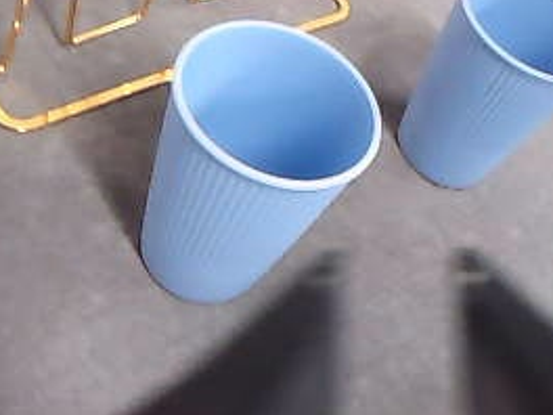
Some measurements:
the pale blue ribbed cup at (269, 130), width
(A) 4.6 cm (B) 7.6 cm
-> (B)
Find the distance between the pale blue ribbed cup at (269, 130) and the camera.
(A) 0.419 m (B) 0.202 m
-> (A)
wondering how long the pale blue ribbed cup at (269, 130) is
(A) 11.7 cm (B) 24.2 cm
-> (A)
